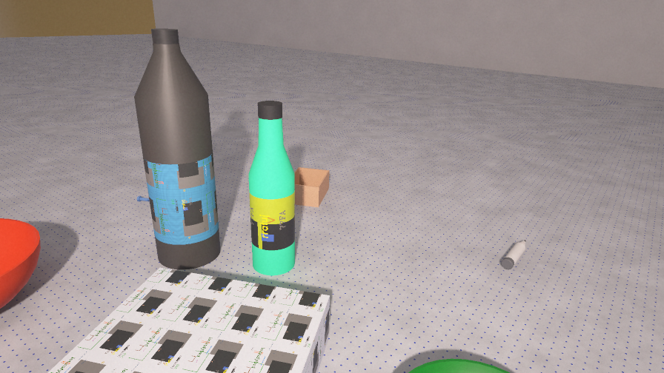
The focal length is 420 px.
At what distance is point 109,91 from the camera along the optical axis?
5.648 feet

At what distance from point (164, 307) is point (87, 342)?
7.0 centimetres

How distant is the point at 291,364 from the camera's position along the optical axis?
14.18 inches

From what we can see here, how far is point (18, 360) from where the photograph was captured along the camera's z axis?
432mm

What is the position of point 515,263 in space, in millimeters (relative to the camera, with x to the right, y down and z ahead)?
(267, 111, 616)

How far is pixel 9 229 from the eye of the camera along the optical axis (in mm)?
560

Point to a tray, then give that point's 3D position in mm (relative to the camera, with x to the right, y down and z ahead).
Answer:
(310, 192), at (-39, 12, 776)

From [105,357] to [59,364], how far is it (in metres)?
0.035

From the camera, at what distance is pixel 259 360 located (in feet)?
1.191

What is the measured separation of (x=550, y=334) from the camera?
1.611ft

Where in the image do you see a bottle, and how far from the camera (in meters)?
(272, 196), 0.536 meters

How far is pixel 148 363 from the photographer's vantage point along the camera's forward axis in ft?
1.168

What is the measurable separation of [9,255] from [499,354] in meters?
0.620

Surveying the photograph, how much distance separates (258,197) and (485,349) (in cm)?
31.9

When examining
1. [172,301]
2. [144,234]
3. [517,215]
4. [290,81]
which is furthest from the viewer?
[290,81]

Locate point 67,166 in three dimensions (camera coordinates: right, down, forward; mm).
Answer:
(-584, -45, 937)

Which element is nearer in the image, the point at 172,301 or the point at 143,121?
the point at 172,301

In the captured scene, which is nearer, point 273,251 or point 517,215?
point 273,251

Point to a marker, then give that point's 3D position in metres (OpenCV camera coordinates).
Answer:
[513,255], at (0.266, 0.101, 0.620)

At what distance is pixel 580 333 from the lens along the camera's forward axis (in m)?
0.495
